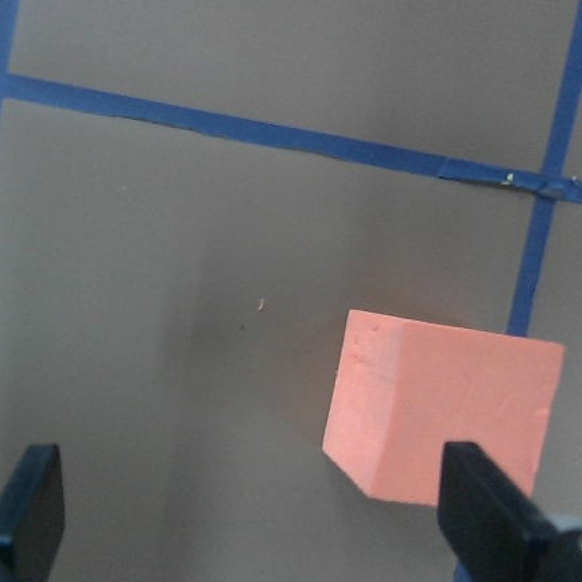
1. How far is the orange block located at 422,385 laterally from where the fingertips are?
For the orange block located at 422,385: 2.5 inches to the right.
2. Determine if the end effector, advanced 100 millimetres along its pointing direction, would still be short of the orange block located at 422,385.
No.
